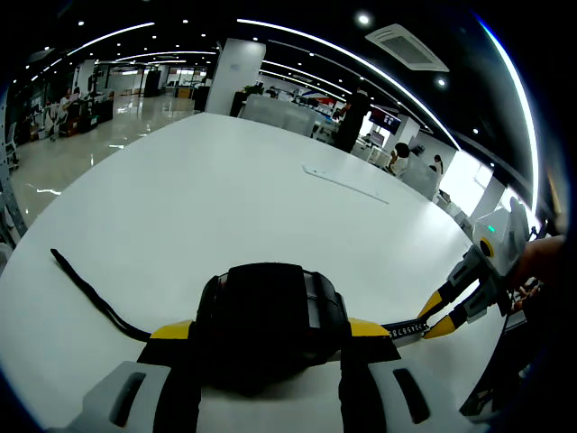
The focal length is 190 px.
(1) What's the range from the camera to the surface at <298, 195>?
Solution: Approx. 340 mm.
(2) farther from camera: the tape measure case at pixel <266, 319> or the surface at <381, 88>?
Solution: The surface at <381, 88>.
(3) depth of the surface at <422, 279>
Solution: Approx. 263 mm.
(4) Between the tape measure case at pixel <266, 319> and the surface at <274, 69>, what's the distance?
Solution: Approx. 7386 mm.
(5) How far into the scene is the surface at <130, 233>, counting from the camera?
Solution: Approx. 165 mm.
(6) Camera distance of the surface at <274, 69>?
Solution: Approx. 4899 mm.
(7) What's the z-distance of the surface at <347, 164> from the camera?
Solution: Approx. 677 mm.
